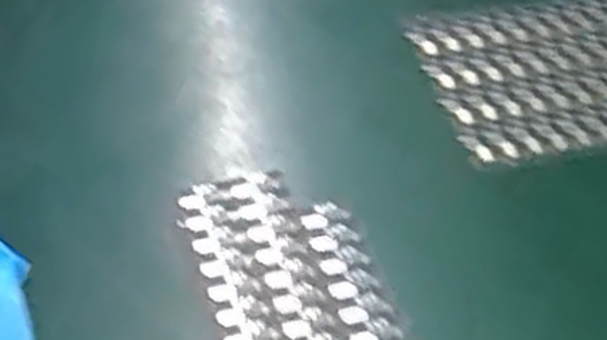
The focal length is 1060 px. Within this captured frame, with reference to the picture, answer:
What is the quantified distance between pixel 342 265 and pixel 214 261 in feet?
0.144

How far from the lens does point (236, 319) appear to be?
1.138ft

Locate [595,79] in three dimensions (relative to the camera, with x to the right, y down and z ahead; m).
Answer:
(0.117, -0.036, 0.430)

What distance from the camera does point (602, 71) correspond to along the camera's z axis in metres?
0.433

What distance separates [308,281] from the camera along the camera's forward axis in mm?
360

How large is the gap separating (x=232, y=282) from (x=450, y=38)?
5.95 inches

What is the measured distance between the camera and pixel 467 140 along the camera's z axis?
1.335 feet

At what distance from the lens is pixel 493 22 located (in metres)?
0.446

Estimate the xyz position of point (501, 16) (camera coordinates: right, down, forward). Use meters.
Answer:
(0.083, -0.064, 0.447)

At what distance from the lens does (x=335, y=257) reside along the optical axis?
36.8 centimetres

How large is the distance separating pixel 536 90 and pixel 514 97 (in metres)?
0.011

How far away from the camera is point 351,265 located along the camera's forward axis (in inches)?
14.43

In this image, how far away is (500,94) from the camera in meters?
0.422

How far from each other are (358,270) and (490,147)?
7.8 centimetres

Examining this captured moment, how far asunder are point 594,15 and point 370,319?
0.599 ft

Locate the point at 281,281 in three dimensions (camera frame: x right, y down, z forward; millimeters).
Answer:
(-7, 38, 360)

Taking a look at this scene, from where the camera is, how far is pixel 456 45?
1.442 ft
